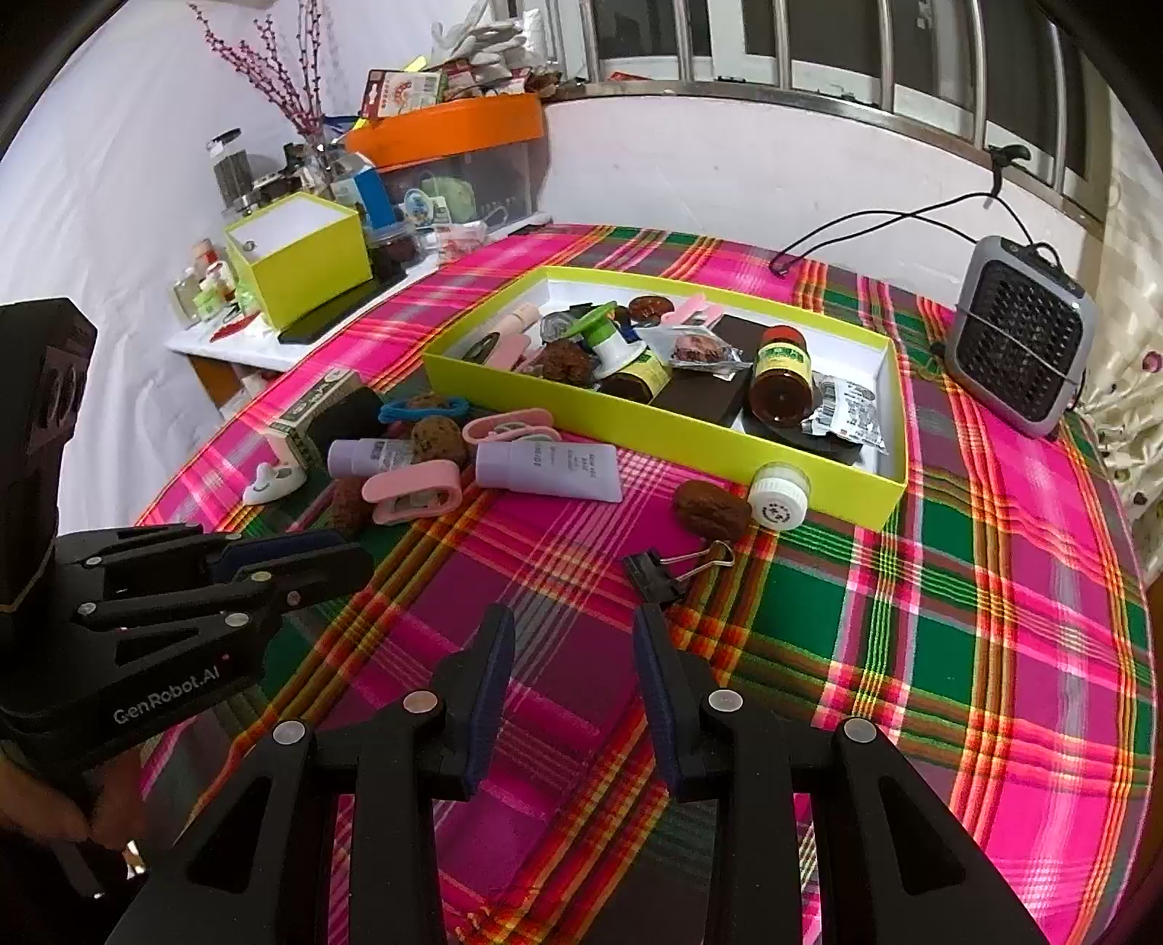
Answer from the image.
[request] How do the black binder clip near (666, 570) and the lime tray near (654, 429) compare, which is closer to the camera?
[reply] The black binder clip.
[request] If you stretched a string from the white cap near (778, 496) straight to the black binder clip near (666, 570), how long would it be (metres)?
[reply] Around 0.058 metres.
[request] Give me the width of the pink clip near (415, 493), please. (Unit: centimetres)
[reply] About 2.7 centimetres.
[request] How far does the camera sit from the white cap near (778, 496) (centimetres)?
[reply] Depth: 17.6 centimetres.
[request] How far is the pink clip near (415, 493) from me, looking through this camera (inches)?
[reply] About 7.9 inches from the camera.
